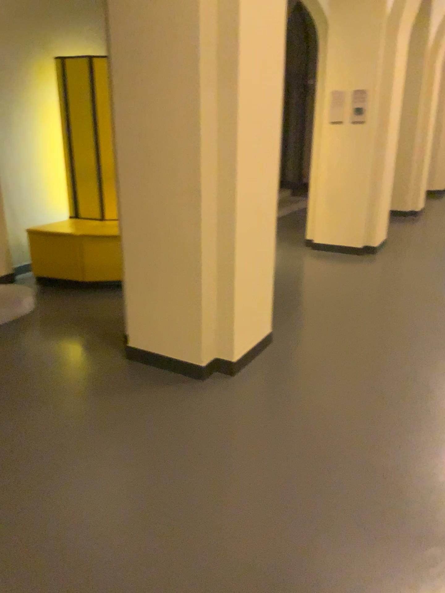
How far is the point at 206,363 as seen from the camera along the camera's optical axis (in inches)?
112

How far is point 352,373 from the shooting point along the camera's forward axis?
2.91 m

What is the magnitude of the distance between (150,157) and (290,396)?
1.46m

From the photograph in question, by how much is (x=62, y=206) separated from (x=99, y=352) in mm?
2098

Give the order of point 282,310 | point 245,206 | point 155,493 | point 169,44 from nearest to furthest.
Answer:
point 155,493
point 169,44
point 245,206
point 282,310

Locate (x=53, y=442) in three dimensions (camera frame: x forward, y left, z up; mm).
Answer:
(2262, 767, -695)

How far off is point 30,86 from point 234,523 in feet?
13.2

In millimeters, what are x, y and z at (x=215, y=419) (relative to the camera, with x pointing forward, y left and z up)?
(2457, 30, -640)

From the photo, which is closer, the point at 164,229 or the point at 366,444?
the point at 366,444

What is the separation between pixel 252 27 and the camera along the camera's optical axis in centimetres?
250

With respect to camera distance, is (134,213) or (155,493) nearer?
(155,493)

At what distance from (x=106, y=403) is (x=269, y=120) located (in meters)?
1.78

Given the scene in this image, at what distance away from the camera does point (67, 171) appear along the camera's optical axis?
4609mm

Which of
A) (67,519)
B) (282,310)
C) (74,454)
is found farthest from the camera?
(282,310)

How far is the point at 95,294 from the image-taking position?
4211 mm

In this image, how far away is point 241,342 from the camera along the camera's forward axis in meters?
2.91

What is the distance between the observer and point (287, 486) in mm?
2006

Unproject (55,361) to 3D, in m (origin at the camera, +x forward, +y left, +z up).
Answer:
(3.02, 1.01, -0.43)

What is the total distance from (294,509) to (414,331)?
6.66 ft

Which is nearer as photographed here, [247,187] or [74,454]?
[74,454]

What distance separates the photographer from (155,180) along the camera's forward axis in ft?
8.57

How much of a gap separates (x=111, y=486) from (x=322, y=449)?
93 centimetres

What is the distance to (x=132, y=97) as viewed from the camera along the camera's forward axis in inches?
100
